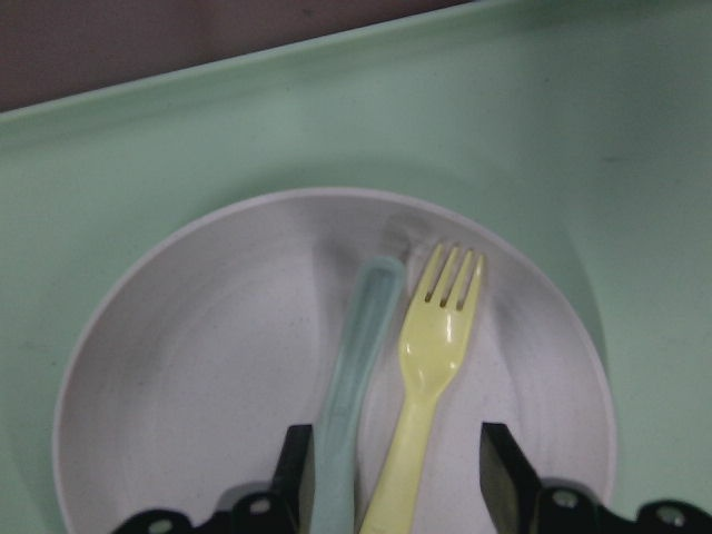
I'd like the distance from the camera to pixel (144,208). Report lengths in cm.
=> 19.5
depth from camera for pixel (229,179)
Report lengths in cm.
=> 19.4
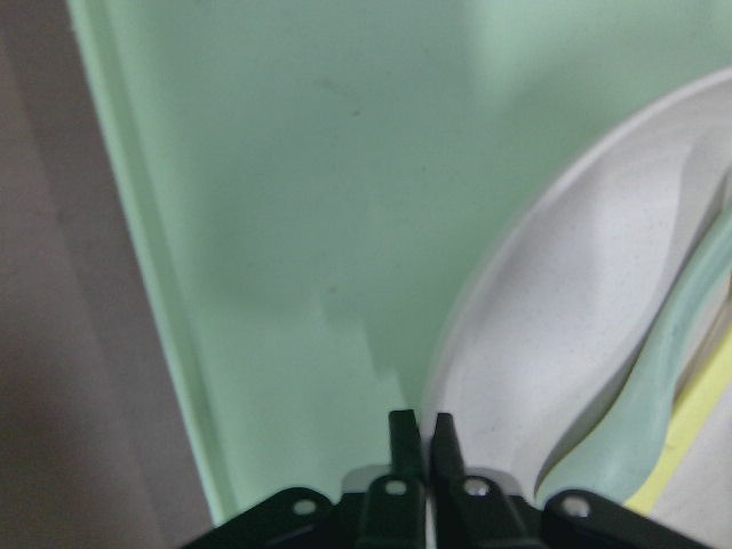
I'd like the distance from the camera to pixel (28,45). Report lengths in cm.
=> 12.1
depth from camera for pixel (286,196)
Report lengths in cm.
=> 15.0
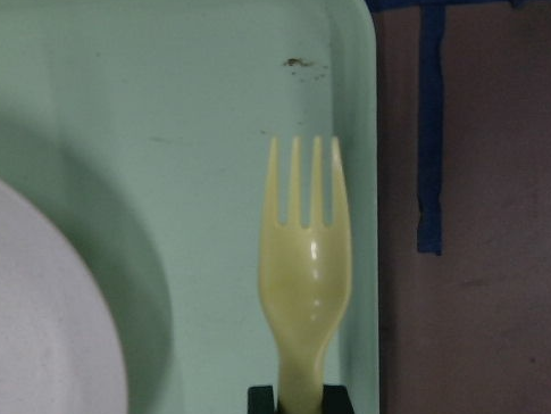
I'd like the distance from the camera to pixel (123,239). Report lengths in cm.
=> 21.6
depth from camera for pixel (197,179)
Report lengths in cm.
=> 21.4
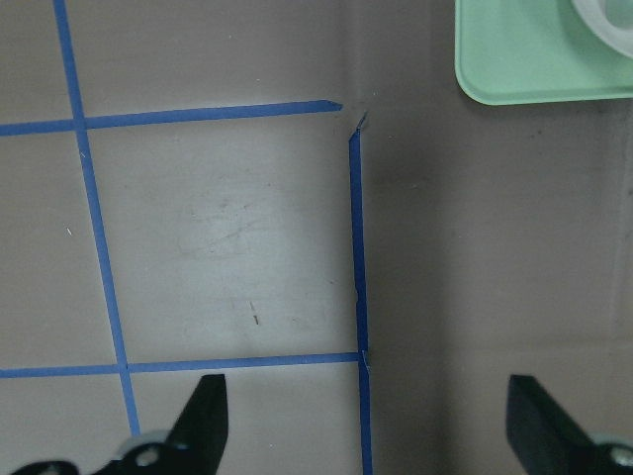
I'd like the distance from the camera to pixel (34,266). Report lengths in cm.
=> 42.7
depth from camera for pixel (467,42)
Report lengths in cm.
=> 37.3
